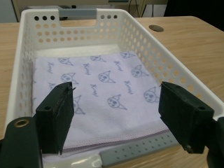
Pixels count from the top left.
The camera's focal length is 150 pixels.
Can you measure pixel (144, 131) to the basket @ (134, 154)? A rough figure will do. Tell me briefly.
3 cm or so.
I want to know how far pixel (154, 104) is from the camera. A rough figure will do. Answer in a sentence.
Its depth is about 23 cm.
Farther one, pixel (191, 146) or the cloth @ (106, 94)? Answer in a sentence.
That would be the cloth @ (106, 94).
